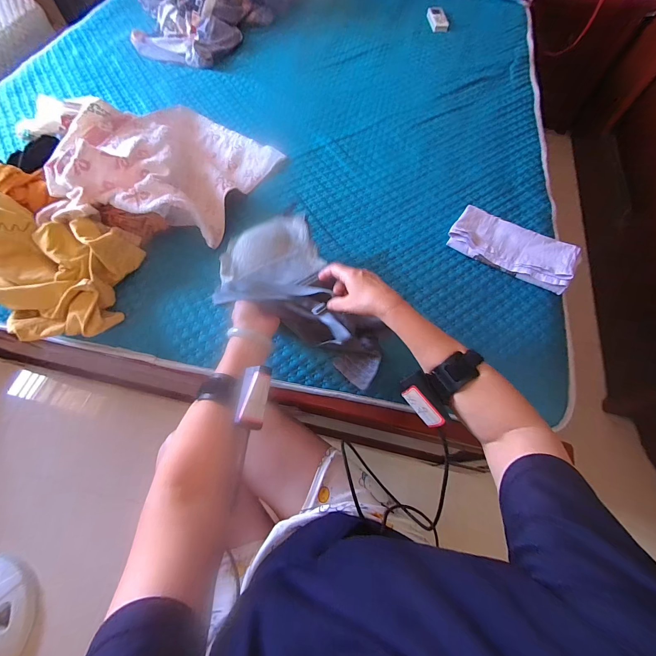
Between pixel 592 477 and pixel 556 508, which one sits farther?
pixel 592 477

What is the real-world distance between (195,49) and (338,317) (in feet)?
3.071

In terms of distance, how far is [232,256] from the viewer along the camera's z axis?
1.754ft

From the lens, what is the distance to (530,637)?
18.0cm

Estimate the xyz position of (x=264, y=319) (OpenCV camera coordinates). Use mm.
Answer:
(-94, -13, 464)

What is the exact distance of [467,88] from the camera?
2.872 feet

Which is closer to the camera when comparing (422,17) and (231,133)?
(231,133)

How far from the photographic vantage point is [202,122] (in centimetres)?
78.9

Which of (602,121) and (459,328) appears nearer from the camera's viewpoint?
(459,328)

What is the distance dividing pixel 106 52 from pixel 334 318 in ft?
3.750

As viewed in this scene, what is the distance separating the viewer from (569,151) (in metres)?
1.478

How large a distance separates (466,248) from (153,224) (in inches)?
23.64

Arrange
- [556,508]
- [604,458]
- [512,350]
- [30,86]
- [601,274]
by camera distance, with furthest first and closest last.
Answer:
1. [601,274]
2. [604,458]
3. [30,86]
4. [512,350]
5. [556,508]

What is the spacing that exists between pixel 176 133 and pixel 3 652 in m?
1.235

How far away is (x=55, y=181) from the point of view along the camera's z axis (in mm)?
544

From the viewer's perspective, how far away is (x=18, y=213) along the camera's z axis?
52.9 centimetres

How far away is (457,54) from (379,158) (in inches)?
22.58

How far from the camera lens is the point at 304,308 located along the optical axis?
502mm

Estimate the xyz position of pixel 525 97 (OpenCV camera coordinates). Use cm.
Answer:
(56.0, -65.0, 86.2)

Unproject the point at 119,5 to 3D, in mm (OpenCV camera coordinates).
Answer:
(-706, -1096, 1085)

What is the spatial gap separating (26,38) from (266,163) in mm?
1253

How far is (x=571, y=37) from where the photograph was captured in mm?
1192

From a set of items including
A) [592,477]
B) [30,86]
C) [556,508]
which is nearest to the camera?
[556,508]
